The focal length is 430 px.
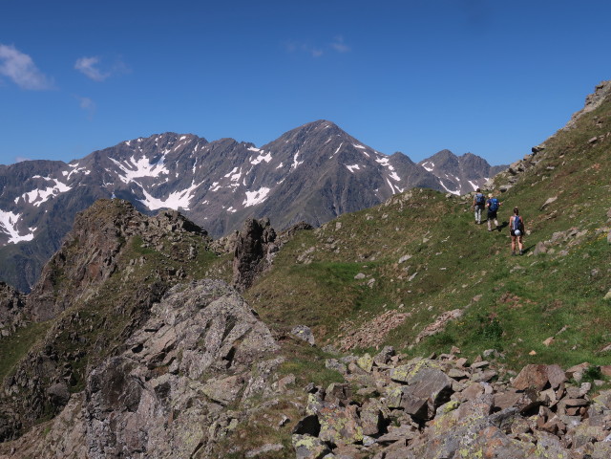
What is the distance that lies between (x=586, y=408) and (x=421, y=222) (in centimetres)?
4792

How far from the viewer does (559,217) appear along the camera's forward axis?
33562mm

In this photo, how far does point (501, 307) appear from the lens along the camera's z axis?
23.2 m

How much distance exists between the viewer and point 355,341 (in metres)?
33.1

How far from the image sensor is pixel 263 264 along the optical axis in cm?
6956

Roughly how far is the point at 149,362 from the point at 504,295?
21.1 meters

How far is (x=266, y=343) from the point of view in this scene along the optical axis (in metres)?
23.2

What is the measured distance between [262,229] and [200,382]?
53.0m

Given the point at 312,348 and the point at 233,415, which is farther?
the point at 312,348

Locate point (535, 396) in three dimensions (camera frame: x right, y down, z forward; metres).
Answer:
(7.03, 5.10, 13.05)

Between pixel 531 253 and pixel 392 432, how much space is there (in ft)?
63.6

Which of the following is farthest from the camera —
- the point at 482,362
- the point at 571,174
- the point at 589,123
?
the point at 589,123

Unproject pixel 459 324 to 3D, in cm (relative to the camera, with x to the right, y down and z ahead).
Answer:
(871, 536, 2408)

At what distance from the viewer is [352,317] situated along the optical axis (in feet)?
131

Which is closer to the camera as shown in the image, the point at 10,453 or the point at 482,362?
the point at 482,362

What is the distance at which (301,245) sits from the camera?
6781cm

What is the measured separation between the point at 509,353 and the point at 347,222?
49.5 meters

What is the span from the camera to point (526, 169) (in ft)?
176

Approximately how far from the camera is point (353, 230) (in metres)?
65.5

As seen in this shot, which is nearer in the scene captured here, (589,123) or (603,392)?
(603,392)

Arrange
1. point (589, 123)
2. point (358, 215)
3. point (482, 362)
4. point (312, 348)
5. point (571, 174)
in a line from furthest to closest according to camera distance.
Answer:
point (358, 215)
point (589, 123)
point (571, 174)
point (312, 348)
point (482, 362)

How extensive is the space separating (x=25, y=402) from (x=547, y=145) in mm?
94745

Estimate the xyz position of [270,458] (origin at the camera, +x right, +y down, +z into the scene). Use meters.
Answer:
(-1.20, 7.90, 14.73)
